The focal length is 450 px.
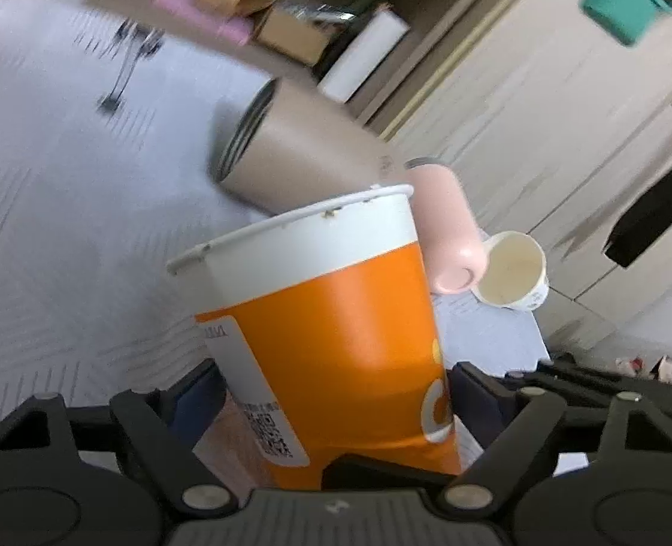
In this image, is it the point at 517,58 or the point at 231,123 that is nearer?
the point at 231,123

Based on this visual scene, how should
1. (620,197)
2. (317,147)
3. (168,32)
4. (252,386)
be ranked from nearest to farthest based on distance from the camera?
(252,386), (317,147), (168,32), (620,197)

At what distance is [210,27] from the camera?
2.054ft

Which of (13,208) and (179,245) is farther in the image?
(179,245)

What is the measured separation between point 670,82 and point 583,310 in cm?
74.3

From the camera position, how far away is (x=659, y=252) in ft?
3.333

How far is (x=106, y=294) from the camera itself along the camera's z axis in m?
0.176

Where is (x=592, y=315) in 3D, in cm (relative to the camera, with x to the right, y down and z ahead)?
(79.2, 13.5, 121.5)

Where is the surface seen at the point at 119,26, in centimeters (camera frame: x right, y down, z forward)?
(-16.6, -18.8, 27.5)

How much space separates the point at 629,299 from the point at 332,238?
141.8 centimetres

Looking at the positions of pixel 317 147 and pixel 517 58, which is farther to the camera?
pixel 517 58

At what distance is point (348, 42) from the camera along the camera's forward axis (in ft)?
2.303

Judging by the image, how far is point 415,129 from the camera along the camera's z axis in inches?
26.51

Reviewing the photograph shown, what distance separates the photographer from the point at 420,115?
653mm

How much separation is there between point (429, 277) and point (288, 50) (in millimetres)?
562

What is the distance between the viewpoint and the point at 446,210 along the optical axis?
1.105 feet

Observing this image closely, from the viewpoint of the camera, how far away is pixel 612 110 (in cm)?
65.5

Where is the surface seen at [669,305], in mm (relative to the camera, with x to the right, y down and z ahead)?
(1109, 117, 1182)

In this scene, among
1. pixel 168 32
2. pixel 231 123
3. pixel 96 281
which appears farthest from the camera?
pixel 168 32

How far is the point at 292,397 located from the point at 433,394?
0.046 m

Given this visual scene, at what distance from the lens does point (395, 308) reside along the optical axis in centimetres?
12.8

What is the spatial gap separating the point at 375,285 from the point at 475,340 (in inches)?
9.93

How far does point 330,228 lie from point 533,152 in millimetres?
726
